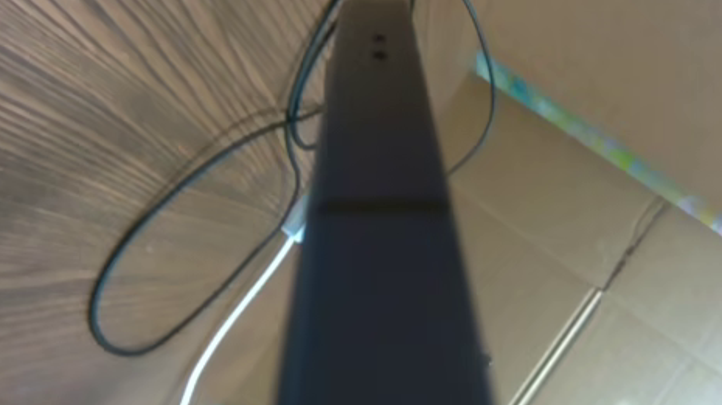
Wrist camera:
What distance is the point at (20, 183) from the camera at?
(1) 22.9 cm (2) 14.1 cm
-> 1
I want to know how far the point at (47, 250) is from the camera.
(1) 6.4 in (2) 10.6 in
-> 2
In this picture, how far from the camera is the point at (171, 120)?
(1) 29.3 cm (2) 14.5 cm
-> 1
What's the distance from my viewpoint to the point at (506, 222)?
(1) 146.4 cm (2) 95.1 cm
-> 2
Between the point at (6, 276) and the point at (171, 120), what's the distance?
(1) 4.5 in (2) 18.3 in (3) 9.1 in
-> 1
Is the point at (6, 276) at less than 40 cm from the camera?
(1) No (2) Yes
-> 2
